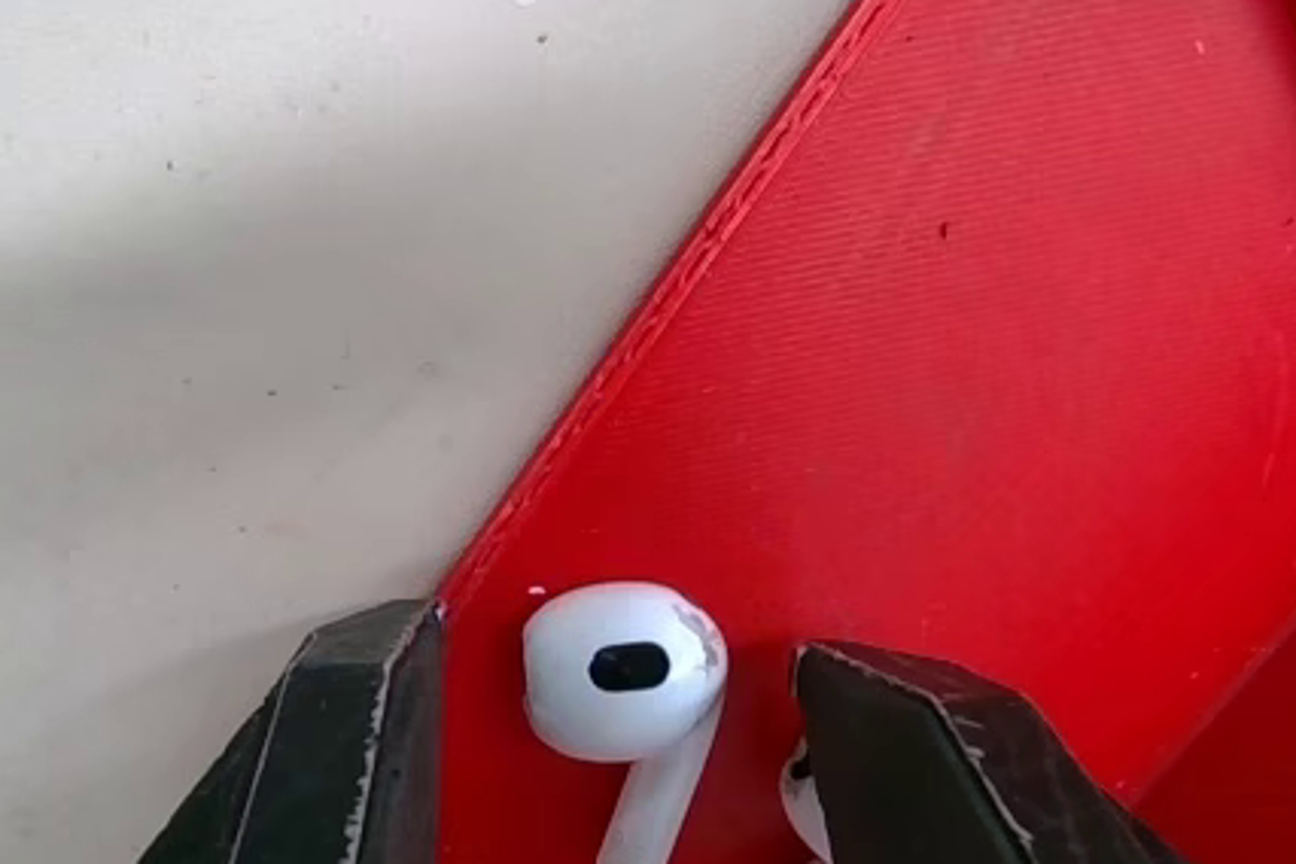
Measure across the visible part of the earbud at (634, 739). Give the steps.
Real size ≈ 1.5 cm
Edges: (543, 739), (710, 739)
Size in pixels = 710 − 543 = 167 px
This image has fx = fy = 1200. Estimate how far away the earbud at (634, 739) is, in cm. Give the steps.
Distance from the camera = focal length × real size / size in pixels = 1200 × 1.5 / 167 = 10.8 cm
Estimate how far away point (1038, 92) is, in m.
0.098
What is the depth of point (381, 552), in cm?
10.4
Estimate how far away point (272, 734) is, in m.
0.083
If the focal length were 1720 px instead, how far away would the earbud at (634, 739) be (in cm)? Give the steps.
Distance from the camera = focal length × real size / size in pixels = 1720 × 1.5 / 167 = 15.4 cm
